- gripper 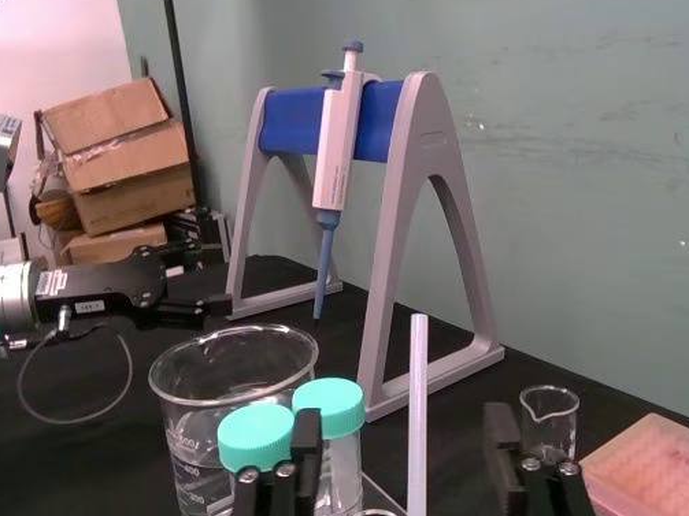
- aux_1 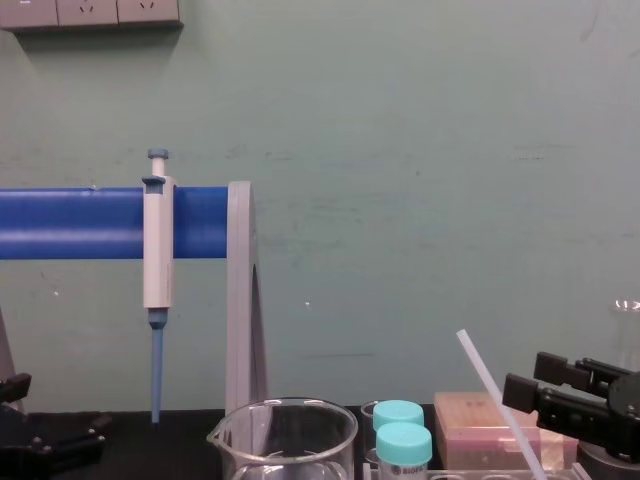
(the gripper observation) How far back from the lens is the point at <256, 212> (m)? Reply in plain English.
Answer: Somewhere near 1.66 m.
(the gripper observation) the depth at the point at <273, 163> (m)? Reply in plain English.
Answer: Depth: 1.51 m.
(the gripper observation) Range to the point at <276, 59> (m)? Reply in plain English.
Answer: It's 1.31 m away.
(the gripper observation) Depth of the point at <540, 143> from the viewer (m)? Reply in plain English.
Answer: 0.75 m.
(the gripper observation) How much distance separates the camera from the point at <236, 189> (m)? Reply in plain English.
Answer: 1.71 m, roughly.
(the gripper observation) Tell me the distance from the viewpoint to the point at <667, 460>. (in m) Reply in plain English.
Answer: 0.29 m.
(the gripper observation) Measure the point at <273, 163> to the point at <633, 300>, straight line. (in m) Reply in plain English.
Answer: About 1.05 m apart.
